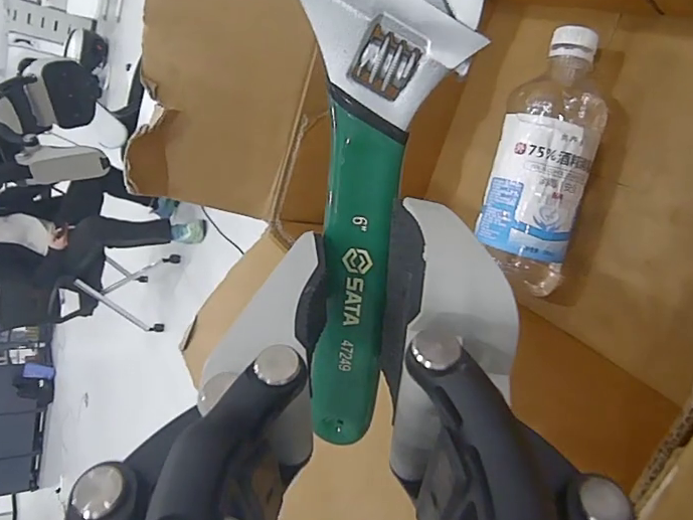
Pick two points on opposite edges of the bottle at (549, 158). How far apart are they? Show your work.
Actual size ≈ 6.2 cm
Edge pixels: (498, 143), (589, 170)
Apparent size = √((589 - 498)² + (170 - 143)²) = 95 px
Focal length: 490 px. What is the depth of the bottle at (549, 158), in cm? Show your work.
Depth = focal length · actual size / apparent size = 490 · 6.2 / 95 = 32.0 cm
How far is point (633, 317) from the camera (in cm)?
31.1
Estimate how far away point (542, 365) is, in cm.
28.8
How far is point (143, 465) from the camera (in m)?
0.076
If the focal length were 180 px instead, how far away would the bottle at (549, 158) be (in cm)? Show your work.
Depth = focal length · actual size / apparent size = 180 · 6.2 / 95 = 11.7 cm
